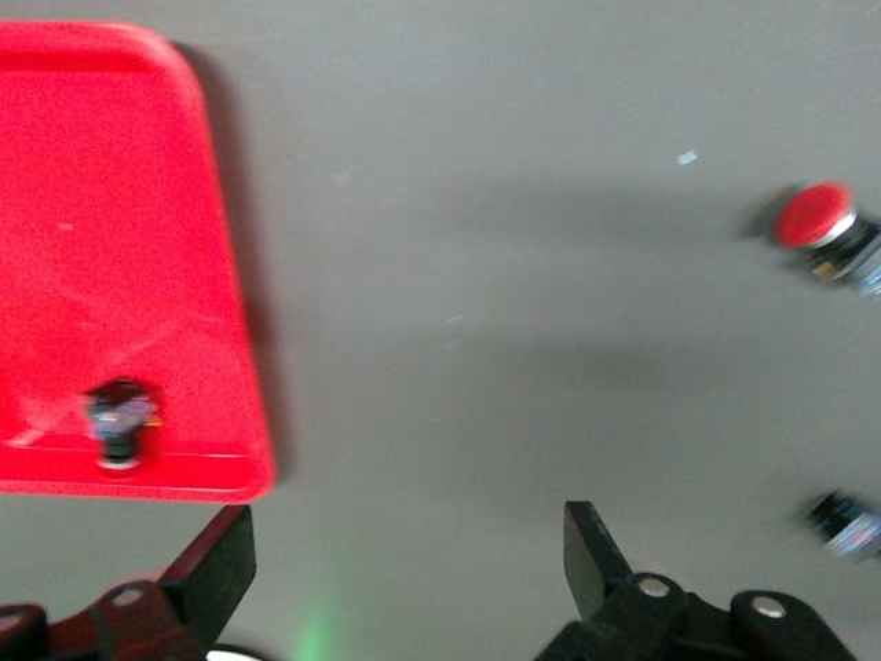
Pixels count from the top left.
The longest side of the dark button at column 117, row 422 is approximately 69 millimetres.
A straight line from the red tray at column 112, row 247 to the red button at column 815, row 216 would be 439 millimetres long.
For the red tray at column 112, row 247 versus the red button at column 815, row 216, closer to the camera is the red button.
